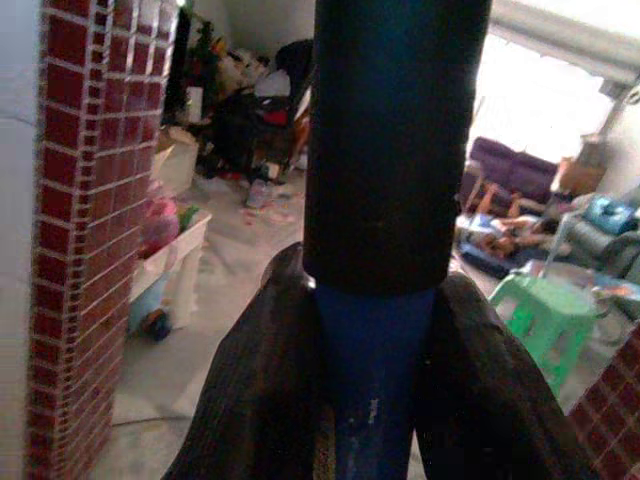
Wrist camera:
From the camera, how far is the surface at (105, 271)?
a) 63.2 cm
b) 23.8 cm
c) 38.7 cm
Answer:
a
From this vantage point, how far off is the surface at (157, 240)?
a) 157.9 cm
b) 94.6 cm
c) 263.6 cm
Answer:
b
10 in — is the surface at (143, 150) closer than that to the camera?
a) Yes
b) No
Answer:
b
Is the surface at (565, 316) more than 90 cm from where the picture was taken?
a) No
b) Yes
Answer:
b
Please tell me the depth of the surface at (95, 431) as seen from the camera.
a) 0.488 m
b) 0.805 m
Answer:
b
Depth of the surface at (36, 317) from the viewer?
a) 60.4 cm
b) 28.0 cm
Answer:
a
